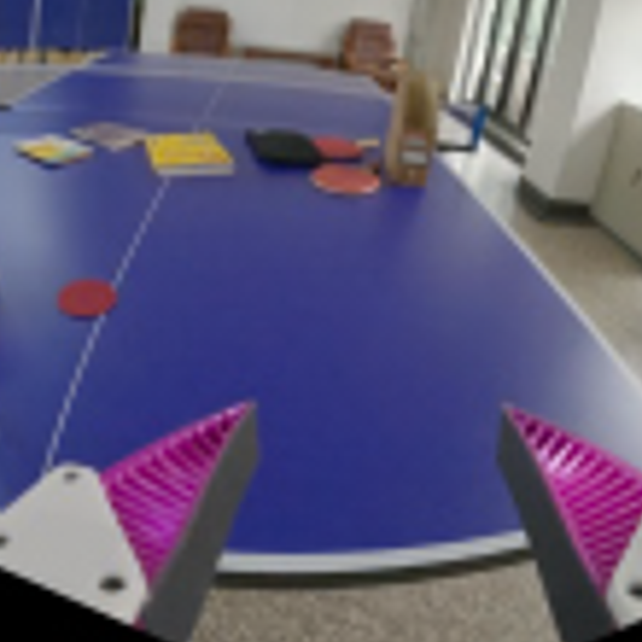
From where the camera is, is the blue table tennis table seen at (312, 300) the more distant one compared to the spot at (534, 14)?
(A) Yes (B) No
B
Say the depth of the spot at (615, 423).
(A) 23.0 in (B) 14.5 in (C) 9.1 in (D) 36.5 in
A
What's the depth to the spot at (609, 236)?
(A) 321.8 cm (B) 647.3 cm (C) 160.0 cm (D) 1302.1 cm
A
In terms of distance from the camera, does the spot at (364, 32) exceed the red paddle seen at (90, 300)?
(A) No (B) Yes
B
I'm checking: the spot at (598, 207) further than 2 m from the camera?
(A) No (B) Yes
B
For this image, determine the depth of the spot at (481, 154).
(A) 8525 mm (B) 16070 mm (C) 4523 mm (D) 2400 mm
C
